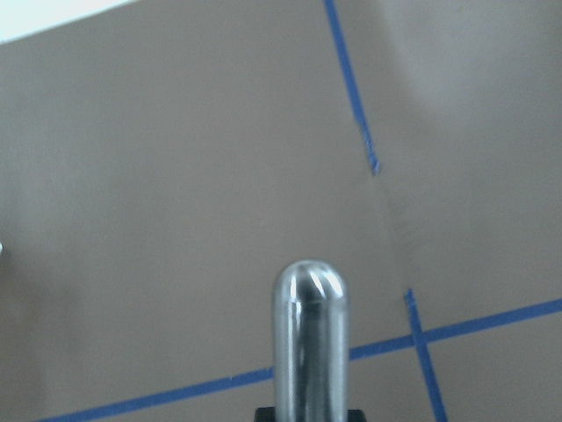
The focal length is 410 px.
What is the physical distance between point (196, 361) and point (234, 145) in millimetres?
206

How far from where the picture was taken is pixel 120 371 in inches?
14.67

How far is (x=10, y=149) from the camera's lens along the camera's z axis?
0.44m

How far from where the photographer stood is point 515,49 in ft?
1.27

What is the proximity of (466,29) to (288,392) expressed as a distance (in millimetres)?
397

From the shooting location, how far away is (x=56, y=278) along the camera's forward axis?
399 mm

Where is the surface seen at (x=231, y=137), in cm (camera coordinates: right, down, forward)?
(-5.0, -7.5, 40.6)

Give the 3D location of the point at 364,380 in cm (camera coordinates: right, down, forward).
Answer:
(7.0, 14.1, 34.5)

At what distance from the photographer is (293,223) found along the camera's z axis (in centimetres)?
38.1

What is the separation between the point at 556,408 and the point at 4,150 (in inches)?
22.59

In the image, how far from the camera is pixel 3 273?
0.41 m

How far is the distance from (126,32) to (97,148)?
13.5cm

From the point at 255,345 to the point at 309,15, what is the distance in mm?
332

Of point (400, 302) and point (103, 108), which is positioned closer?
point (400, 302)

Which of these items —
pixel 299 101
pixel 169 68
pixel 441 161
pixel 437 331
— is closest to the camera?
pixel 437 331

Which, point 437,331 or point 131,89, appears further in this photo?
point 131,89

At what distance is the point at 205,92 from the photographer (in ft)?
1.38

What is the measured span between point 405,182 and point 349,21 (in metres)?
0.18

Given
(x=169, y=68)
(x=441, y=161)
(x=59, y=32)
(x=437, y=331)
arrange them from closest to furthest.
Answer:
(x=437, y=331)
(x=441, y=161)
(x=169, y=68)
(x=59, y=32)

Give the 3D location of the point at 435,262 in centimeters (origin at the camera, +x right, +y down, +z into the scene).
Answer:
(13.4, 4.3, 35.8)

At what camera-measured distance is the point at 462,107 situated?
382mm

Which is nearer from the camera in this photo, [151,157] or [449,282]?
[449,282]

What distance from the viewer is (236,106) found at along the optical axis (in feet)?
1.35
